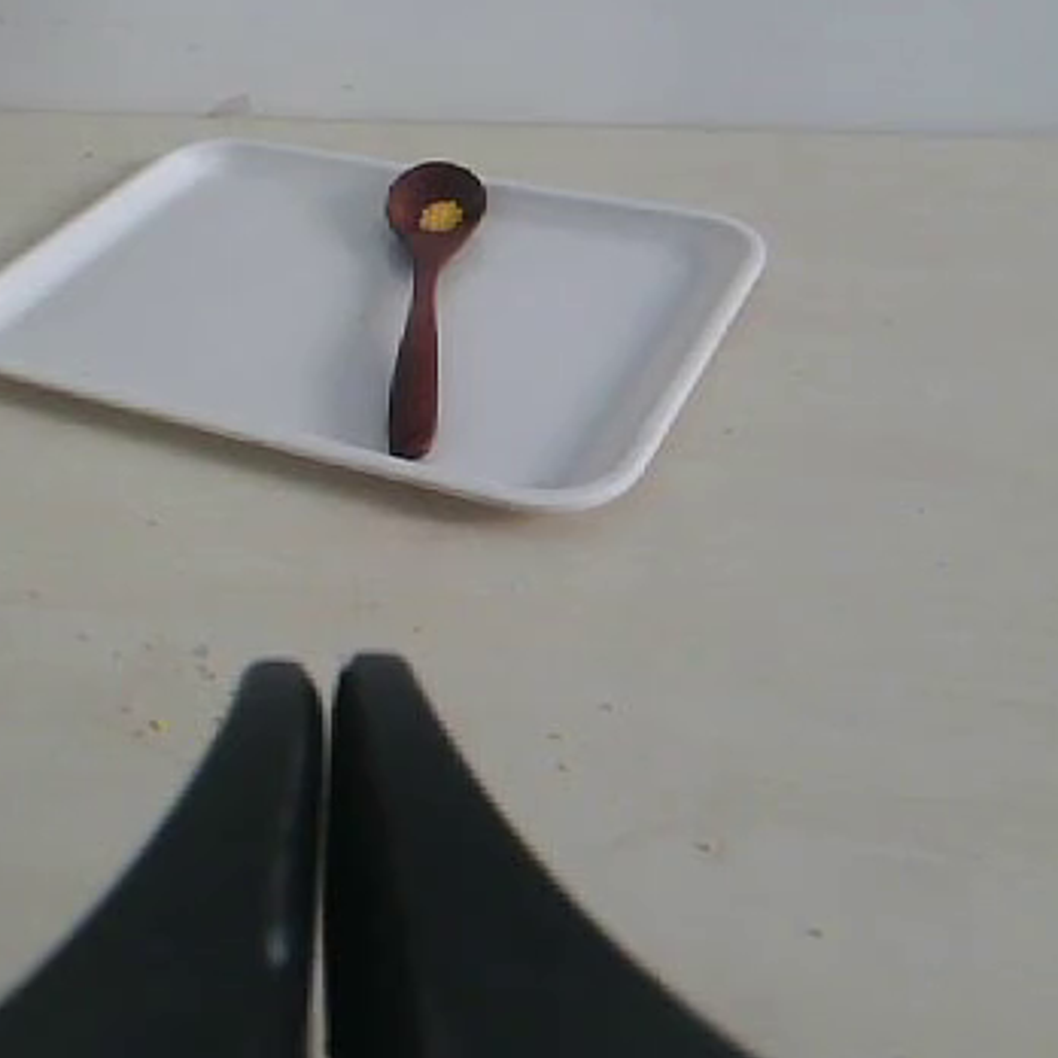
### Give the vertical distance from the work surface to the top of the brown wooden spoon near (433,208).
19 millimetres

